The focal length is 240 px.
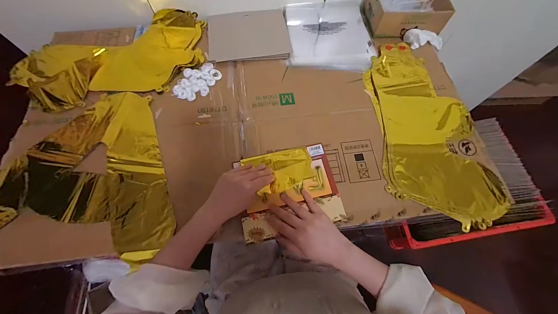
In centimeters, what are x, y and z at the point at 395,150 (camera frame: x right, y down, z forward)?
(25.0, -1.3, 50.5)

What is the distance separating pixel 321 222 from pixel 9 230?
0.57 m

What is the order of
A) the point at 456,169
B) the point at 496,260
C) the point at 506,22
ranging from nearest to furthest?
1. the point at 456,169
2. the point at 506,22
3. the point at 496,260

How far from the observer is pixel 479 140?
51.4 centimetres

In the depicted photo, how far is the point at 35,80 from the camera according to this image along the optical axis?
1.803 ft

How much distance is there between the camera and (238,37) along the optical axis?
2.660ft

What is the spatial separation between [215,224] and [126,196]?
194 millimetres

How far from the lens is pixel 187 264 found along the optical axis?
0.39 m

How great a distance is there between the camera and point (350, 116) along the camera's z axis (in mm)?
531

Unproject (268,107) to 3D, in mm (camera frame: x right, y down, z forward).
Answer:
(-23, -113, 536)

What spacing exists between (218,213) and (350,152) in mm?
293

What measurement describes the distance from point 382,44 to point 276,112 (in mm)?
340

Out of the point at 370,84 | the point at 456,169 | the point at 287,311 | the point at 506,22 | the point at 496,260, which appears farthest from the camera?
the point at 496,260

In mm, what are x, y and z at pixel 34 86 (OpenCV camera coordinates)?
(-561, -162, 542)

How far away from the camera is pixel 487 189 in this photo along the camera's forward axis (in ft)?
1.56

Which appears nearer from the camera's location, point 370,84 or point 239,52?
point 370,84

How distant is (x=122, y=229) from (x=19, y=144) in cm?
30.2

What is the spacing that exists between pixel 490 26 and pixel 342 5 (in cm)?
82.9

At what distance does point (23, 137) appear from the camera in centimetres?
49.1

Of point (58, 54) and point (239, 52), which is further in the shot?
point (239, 52)

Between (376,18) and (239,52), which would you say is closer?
(376,18)

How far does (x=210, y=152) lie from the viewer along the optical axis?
1.603 feet

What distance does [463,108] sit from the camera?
0.54 m
